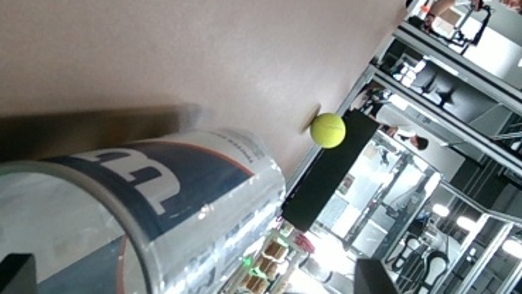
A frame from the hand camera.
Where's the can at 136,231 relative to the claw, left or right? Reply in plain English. Measured against the claw, the can at 136,231 lies left.
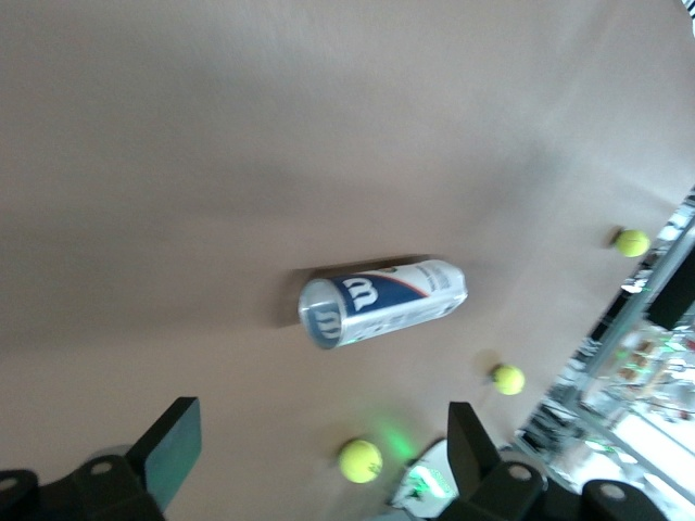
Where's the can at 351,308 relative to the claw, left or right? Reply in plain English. Measured against the claw, the can at 351,308 lies right.
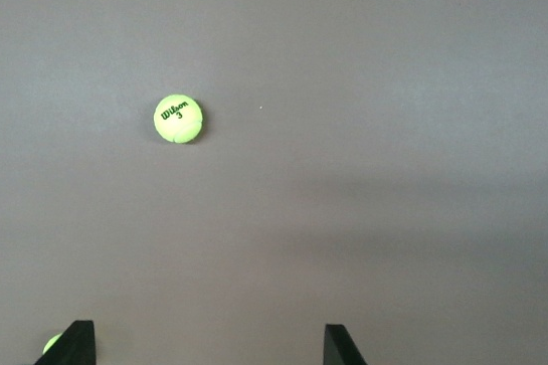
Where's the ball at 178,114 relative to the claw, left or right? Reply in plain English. Measured against the claw, the ball at 178,114 lies left.
